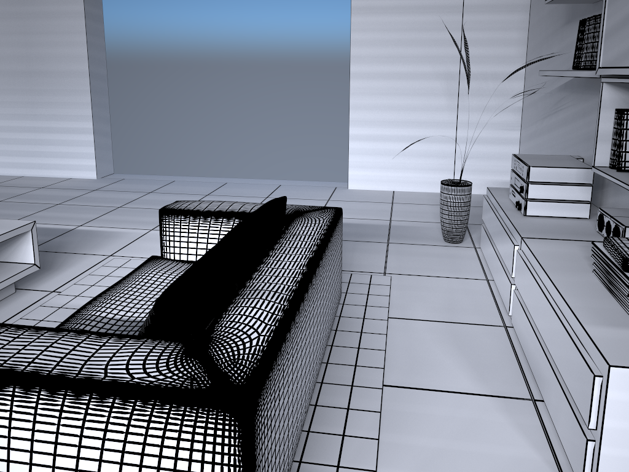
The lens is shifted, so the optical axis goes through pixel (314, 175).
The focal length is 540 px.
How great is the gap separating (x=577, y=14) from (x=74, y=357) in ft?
11.9

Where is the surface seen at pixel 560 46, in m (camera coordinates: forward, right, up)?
(3.99, 1.81, 0.95)

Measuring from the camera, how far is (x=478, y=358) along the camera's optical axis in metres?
2.33

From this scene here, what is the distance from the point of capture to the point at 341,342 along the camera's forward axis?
246 centimetres

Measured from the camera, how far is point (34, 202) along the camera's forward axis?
5.02 metres

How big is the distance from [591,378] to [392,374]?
877mm

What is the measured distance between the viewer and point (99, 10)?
6019 millimetres

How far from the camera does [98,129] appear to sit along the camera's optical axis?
6091mm

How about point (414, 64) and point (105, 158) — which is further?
point (105, 158)

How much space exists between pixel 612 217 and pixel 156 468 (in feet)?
7.07

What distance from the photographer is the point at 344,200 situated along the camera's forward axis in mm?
5138

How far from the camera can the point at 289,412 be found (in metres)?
1.51

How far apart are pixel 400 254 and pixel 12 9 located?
5.04 meters

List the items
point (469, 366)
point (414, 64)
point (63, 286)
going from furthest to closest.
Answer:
point (414, 64) → point (63, 286) → point (469, 366)

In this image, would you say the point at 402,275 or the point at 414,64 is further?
the point at 414,64

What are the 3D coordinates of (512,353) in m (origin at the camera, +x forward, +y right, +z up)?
(2.37, 0.87, -0.78)

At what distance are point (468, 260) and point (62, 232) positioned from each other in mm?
2980

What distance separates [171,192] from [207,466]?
4482 millimetres

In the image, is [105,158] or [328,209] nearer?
[328,209]

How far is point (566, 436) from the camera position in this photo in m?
1.70

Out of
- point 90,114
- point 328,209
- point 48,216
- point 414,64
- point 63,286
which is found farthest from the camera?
point 90,114

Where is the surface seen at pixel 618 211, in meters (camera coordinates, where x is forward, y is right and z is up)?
(2.53, 1.42, -0.17)

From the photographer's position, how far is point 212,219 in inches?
102
